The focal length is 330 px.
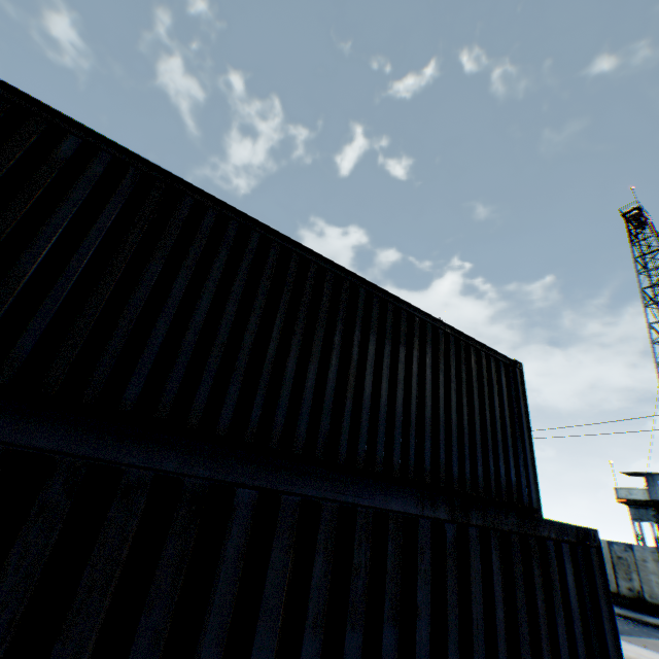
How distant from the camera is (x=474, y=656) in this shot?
243 cm

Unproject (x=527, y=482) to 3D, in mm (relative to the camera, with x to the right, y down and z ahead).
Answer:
(3490, 2692, 5801)

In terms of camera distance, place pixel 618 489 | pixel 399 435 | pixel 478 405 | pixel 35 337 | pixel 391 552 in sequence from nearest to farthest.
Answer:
pixel 391 552, pixel 35 337, pixel 399 435, pixel 478 405, pixel 618 489

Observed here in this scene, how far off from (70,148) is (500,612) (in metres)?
5.93

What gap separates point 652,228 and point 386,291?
4693 cm

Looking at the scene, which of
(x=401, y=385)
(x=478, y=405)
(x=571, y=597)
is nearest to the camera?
(x=571, y=597)

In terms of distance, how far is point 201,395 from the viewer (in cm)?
336

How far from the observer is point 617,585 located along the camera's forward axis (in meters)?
20.2

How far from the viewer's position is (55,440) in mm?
1559

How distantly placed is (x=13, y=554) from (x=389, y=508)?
2092 mm

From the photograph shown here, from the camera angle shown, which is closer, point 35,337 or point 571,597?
point 35,337

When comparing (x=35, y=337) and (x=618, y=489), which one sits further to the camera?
(x=618, y=489)

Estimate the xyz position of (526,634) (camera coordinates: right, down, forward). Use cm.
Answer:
(166, 257, 278)

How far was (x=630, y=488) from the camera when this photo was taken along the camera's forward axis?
2394cm

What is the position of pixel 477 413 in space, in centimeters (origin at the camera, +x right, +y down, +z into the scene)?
(256, 145, 570)

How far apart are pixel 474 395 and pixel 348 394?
9.02ft

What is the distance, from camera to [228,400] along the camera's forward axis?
3486 millimetres

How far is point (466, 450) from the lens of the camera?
5254 mm

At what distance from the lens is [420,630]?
227 cm

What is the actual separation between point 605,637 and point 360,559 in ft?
10.2

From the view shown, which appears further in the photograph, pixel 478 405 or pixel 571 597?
pixel 478 405

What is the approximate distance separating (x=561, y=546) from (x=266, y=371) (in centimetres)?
364

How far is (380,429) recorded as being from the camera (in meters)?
4.45
